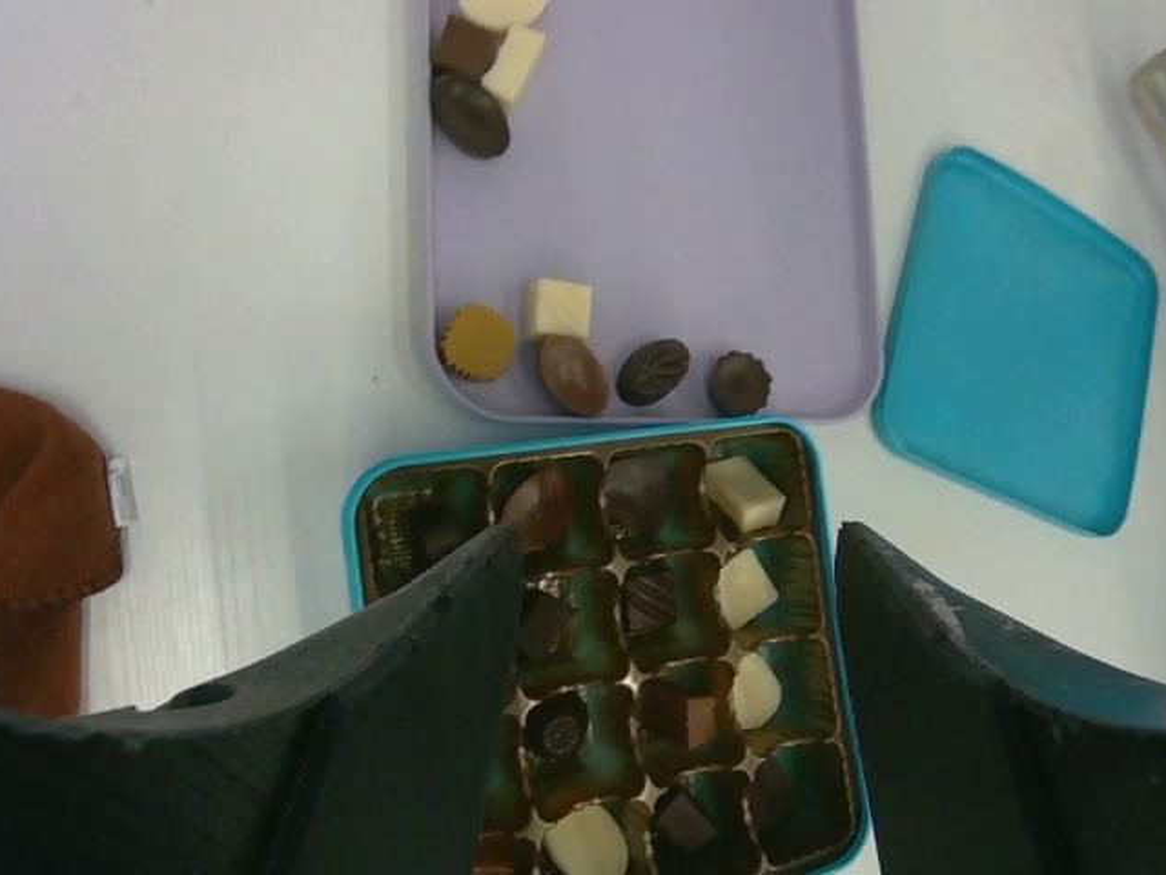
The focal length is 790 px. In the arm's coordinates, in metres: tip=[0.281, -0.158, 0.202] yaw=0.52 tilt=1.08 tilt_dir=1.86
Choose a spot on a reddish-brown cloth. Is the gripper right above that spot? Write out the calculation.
Reddish-brown cloth: at (11, 538)
Spot straight below the gripper: (497, 550)
Gap right in the picture ~ -0.153 m
Gap up in the picture ~ 0.002 m
Picture right, in the arm's axes = (cos(yaw), sin(yaw)) = (cos(0.52), sin(0.52)) = (0.868, 0.497)
Picture up, in the arm's axes = (-sin(yaw), cos(yaw)) = (-0.497, 0.868)
Move = gap right * picture right + gap up * picture up = -0.153 * (0.868, 0.497) + 0.002 * (-0.497, 0.868) = (-0.134, -0.074) m
New position = tip + move = (0.281, -0.158) + (-0.134, -0.074) = (0.147, -0.232) m
Length of the move = sqrt((-0.134)**2 + (-0.074)**2) = 0.153 m
Lined up (within 0.02 m)? 0.153 >= 0.02, so no
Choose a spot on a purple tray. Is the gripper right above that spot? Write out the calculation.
Purple tray: at (671, 192)
Spot straight below the gripper: (497, 550)
Gap right in the picture ~ 0.074 m
Gap up in the picture ~ 0.166 m
Picture right, in the arm's axes = (cos(yaw), sin(yaw)) = (cos(0.52), sin(0.52)) = (0.868, 0.497)
Picture up, in the arm's axes = (-sin(yaw), cos(yaw)) = (-0.497, 0.868)
Move = gap right * picture right + gap up * picture up = 0.074 * (0.868, 0.497) + 0.166 * (-0.497, 0.868) = (-0.018, 0.181) m
New position = tip + move = (0.281, -0.158) + (-0.018, 0.181) = (0.263, 0.023) m
Length of the move = sqrt((-0.018)**2 + 0.181**2) = 0.182 m
Lined up (within 0.02 m)? 0.182 >= 0.02, so no
